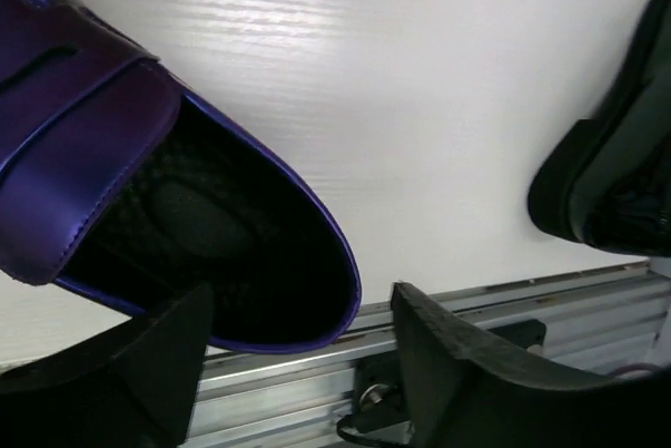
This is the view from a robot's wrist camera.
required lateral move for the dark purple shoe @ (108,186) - Left.
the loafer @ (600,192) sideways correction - Right: 210 millimetres.
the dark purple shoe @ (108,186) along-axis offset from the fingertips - 5 millimetres.
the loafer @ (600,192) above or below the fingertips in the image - Above.
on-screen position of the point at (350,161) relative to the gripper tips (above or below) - Above.
